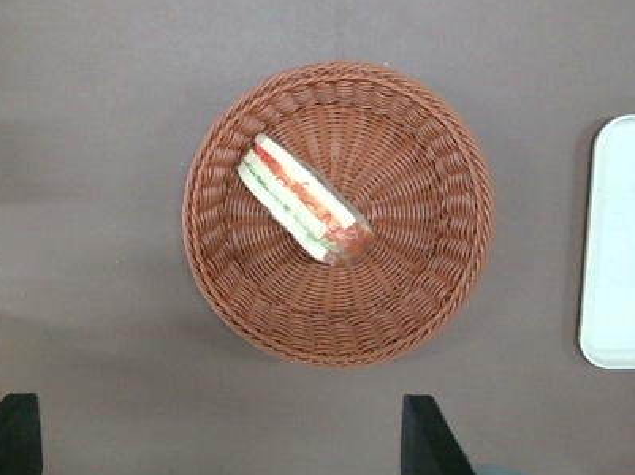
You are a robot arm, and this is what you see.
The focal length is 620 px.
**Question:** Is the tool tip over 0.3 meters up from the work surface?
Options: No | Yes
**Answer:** Yes

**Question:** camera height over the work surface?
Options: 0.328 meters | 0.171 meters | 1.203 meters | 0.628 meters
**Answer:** 0.628 meters

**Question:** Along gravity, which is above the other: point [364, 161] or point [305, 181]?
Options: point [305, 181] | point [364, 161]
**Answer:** point [305, 181]

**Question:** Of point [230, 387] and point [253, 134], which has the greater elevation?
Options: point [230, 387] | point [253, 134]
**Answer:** point [253, 134]

